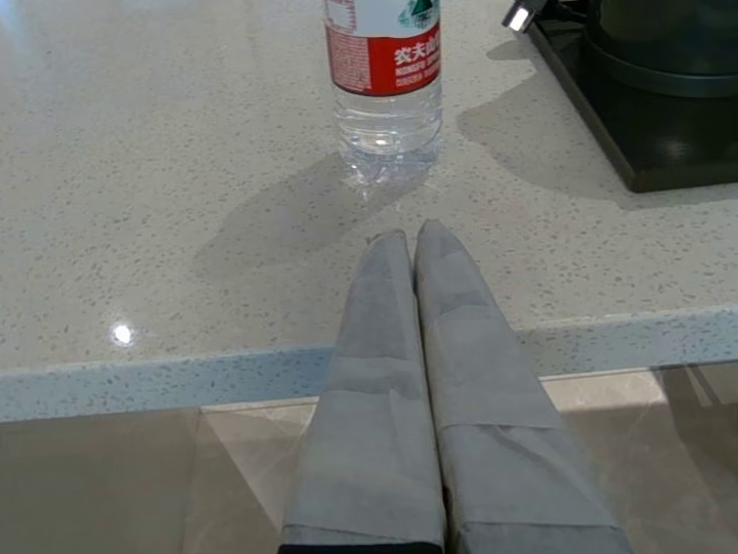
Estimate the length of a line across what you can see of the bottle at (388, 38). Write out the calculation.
Actual span: about 5.7 cm
Opposite edges: (327, 39), (439, 38)
Span in pixels = sqrt((439 - 327)^2 + (39 - 38)^2) = 112 px
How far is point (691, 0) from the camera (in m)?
0.393
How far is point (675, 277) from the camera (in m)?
0.322
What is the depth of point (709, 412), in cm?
124.1
